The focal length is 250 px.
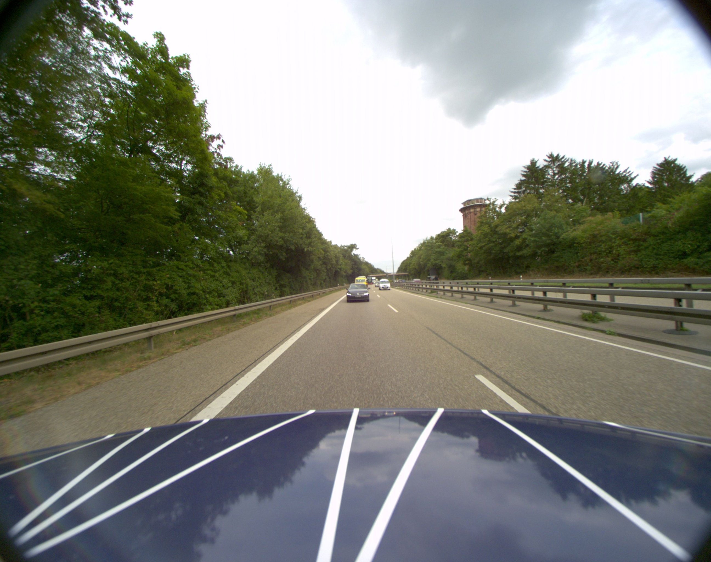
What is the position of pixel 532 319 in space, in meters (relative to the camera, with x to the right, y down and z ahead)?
(6.39, 1.30, 9.07)

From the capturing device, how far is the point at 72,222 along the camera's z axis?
21.7 feet

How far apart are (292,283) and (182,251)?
15917 mm

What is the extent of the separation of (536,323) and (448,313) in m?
3.31

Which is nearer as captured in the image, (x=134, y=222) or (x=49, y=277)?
(x=49, y=277)

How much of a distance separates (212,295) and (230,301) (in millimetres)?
1135

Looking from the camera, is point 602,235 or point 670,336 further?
point 602,235

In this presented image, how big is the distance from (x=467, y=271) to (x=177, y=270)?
226 ft

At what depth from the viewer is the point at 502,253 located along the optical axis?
131 feet

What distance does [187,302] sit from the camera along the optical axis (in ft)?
36.1

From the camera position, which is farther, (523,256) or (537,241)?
(523,256)

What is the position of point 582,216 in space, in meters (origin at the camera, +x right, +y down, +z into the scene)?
(27.88, -8.37, 30.88)

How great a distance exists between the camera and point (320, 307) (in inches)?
652

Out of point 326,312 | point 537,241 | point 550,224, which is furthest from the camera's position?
point 537,241

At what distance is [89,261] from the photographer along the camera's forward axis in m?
8.74

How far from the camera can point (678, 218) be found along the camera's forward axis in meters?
18.4

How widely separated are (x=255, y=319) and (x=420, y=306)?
29.0 ft

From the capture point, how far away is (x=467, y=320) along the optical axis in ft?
30.8

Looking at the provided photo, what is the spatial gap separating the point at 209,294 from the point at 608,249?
3520 cm

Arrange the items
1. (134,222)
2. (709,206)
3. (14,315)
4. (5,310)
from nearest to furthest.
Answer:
(5,310) → (14,315) → (134,222) → (709,206)

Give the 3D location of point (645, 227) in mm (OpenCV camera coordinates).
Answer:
(25454, -4932, 22066)

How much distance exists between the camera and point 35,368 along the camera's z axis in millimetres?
3791

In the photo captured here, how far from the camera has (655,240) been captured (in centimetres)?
2058
